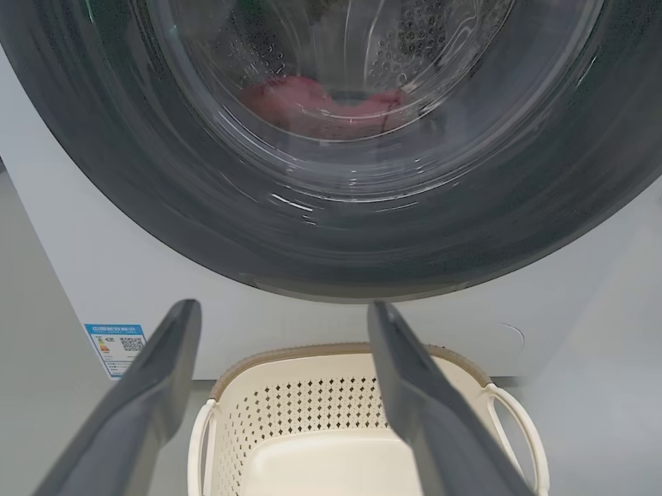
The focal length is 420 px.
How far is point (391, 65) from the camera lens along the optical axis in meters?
0.380

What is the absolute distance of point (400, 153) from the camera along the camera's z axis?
1.223 ft

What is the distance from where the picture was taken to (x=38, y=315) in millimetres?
616

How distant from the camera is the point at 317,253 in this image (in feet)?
1.181

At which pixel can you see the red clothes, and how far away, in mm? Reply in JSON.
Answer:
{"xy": [326, 110], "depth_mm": 406}

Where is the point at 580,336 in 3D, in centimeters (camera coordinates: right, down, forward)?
(39.0, 14.0, 67.8)

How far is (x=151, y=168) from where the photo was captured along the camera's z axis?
30.7 centimetres

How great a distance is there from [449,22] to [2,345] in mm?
701

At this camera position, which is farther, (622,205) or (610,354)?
(610,354)

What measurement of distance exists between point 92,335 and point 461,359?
0.403 meters

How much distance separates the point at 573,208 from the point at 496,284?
12.3 cm

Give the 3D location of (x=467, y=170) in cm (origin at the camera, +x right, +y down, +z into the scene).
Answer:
(11.0, -6.2, 35.3)

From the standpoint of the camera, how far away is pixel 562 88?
0.319 metres

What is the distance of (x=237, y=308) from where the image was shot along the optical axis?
1.424 ft

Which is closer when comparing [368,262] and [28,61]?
[28,61]

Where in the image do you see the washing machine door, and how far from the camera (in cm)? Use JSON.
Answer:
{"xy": [103, 158], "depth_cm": 29.6}

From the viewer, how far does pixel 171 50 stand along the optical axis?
30.1 centimetres

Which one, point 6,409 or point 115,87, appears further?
point 6,409

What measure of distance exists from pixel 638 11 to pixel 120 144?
1.163 feet
